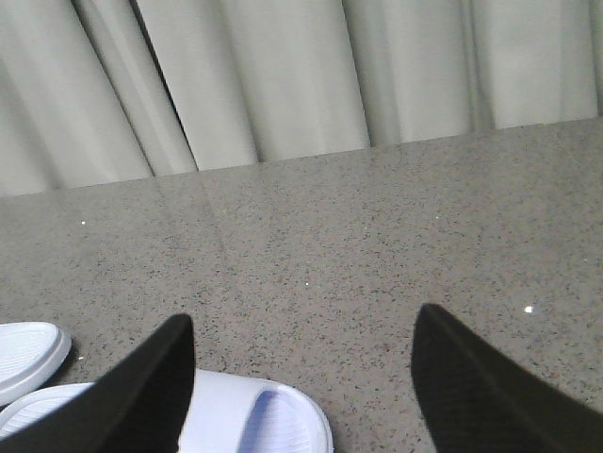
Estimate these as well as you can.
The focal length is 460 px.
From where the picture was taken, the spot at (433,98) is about 0.607 metres away.
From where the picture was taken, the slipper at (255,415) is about 0.284 metres away.
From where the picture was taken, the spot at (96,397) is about 0.077 metres away.
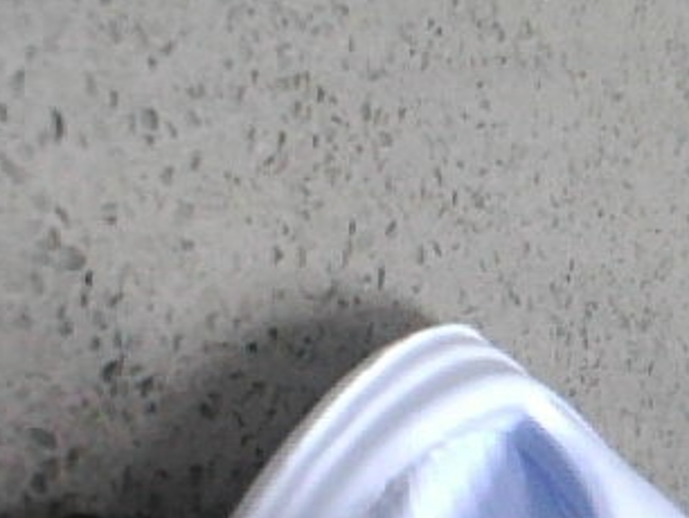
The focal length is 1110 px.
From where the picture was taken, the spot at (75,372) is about 0.125 metres away.
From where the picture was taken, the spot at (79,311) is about 0.125 metres away.
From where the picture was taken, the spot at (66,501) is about 0.125 metres away.
